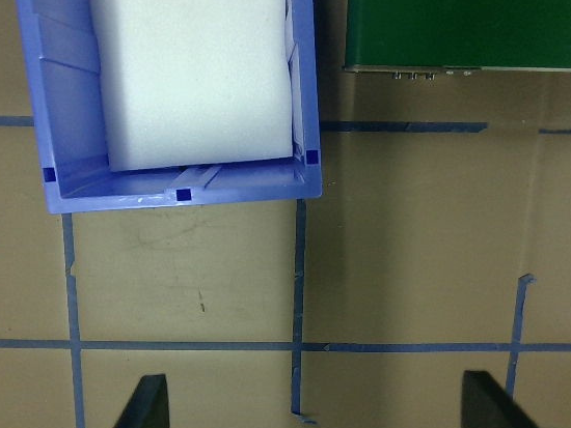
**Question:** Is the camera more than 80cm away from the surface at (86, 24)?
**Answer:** No

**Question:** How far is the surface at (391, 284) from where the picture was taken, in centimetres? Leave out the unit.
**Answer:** 51

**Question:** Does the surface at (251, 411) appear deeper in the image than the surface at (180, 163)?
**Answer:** Yes

